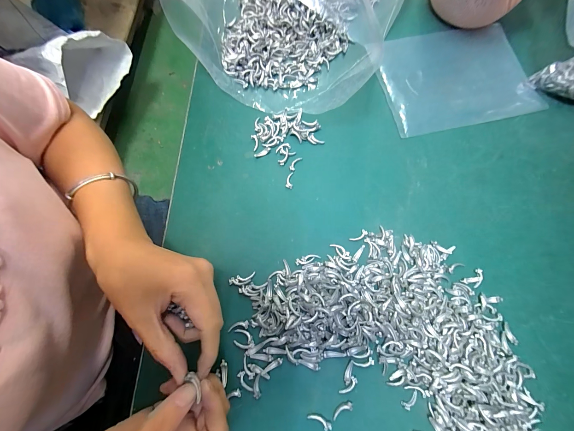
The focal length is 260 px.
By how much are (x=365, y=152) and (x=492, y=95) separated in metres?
0.20

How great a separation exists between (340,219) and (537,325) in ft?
0.73

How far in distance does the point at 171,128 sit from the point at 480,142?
115.8 cm

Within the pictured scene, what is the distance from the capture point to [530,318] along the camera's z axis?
0.862 feet

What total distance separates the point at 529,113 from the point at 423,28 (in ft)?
0.60

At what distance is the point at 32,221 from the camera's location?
180 mm

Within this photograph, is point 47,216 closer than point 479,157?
Yes

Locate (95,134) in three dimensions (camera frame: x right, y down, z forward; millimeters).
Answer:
(-210, -89, 283)

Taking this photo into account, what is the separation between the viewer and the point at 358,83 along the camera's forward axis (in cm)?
33.1

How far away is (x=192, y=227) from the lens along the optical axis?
27.7cm

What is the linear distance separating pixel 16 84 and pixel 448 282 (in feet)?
1.46

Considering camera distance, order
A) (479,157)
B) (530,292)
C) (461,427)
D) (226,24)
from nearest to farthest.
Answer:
1. (461,427)
2. (530,292)
3. (479,157)
4. (226,24)

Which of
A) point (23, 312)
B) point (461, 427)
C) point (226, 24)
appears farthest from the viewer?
point (226, 24)

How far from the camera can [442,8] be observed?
1.190 ft

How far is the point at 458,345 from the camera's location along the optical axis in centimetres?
24.4

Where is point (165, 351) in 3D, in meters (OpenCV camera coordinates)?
(-0.085, 0.095, 0.181)

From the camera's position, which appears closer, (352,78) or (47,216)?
(47,216)

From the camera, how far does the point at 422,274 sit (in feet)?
0.86

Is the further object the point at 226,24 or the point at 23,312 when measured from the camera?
the point at 226,24

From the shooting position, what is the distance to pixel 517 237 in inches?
11.23

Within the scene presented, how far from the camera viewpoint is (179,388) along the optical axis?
17.6 cm

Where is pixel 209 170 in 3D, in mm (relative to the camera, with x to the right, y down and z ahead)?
(-89, -51, 298)

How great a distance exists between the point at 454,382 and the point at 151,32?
1700 mm
